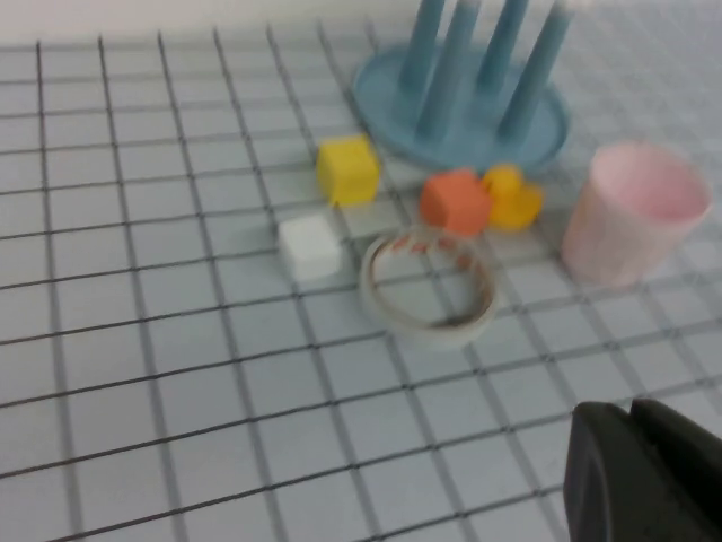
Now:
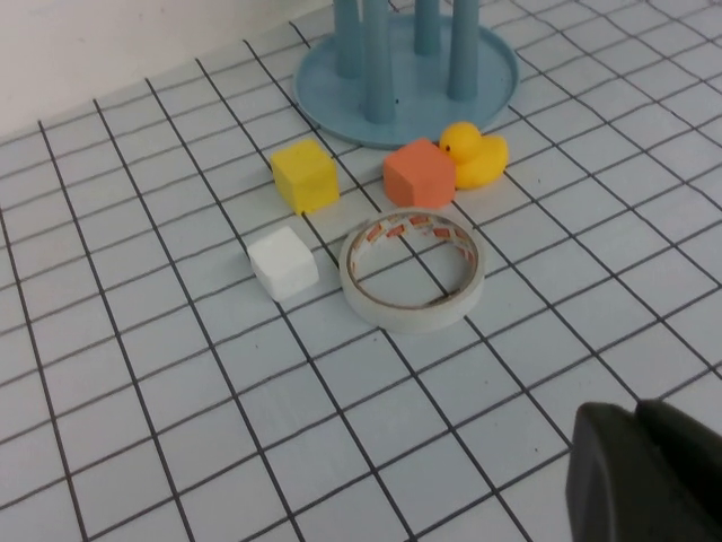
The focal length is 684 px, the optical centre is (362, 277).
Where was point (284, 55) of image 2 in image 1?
[349, 49]
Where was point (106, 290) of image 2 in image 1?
[131, 223]
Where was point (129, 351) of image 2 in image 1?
[141, 289]
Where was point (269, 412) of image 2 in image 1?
[263, 385]
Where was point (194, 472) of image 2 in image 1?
[181, 422]
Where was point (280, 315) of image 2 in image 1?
[292, 296]
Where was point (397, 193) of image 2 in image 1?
[432, 212]
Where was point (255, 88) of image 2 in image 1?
[314, 71]
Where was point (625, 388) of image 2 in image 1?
hidden
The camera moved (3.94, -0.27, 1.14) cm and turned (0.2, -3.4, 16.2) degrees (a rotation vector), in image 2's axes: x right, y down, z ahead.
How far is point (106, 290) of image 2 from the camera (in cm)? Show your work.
In image 1: (131, 223)
Lens distortion: small
Corrected for the turn = (131, 223) rotated by (-0.2, 3.4, -16.2) degrees = (169, 286)
Shift in x = 169 - 106 = 63 px
Pixels from centre = 169 - 362 = -193 px
Depth = (focal length · move right - pixels from centre · move ahead) / shift = (684 · 3.94 - (-193) · 1.14) / 63 = (2694.96 - (-220.02)) / 63 = 2914.98 / 63 = 46.3 cm
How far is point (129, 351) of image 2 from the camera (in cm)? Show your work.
In image 1: (141, 289)
Lens distortion: small
Corrected for the turn = (141, 289) rotated by (-0.2, 3.4, -16.2) degrees = (197, 346)
Shift in x = 197 - 129 = 68 px
Pixels from centre = 197 - 362 = -165 px
Depth = (focal length · move right - pixels from centre · move ahead) / shift = (684 · 3.94 - (-165) · 1.14) / 68 = (2694.96 - (-188.1)) / 68 = 2883.06 / 68 = 42.4 cm
